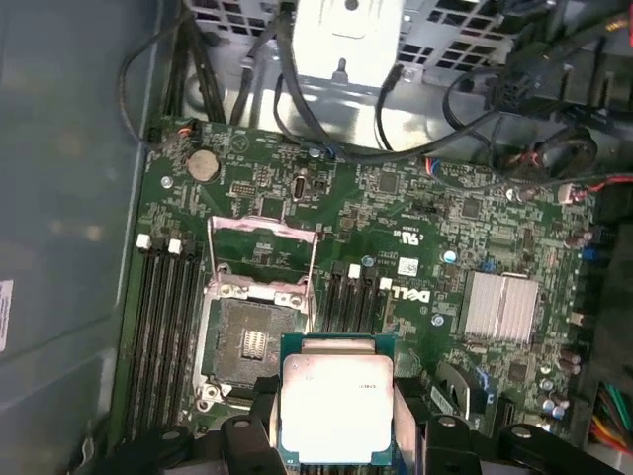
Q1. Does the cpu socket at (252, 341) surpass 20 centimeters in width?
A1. No

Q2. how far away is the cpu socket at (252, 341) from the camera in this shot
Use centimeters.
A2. 26.5

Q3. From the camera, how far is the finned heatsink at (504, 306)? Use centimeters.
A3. 25.8

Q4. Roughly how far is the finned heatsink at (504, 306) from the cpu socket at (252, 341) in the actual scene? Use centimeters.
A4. 17.0

